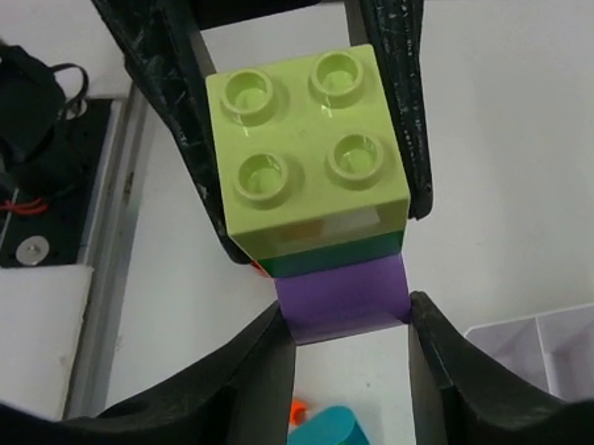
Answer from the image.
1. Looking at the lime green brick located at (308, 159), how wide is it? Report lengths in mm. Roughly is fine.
~31mm.
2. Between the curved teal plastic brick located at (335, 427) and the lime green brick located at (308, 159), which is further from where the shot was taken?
The curved teal plastic brick.
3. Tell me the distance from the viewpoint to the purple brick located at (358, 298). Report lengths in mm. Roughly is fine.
~128mm.
